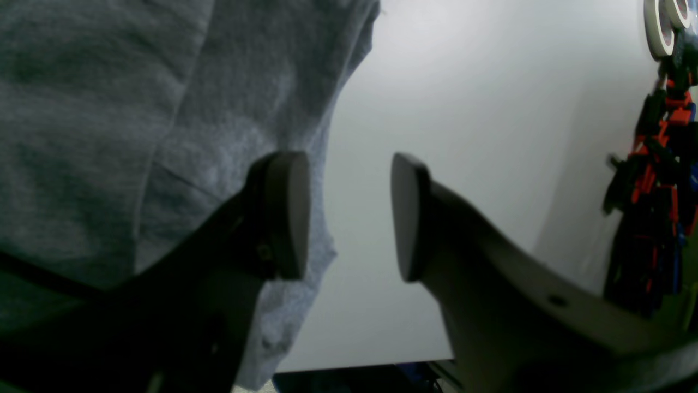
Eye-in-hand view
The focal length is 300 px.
Input: Quick one: depth of point (x=310, y=278) (cm)? Digits only.
Output: 21.9
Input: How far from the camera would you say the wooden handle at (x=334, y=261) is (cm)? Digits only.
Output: wooden handle not visible
Input: Give me the depth of the T-shirt at (x=137, y=109). Answer in cm. Digits only.
Output: 14.6
